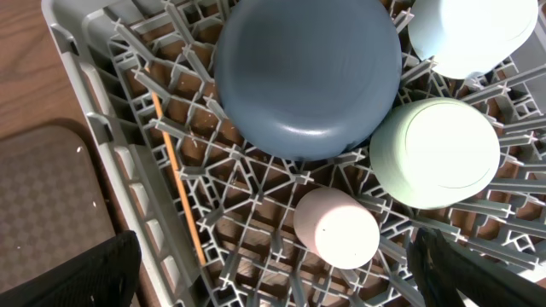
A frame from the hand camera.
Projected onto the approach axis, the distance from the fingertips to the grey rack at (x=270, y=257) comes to 18 cm.
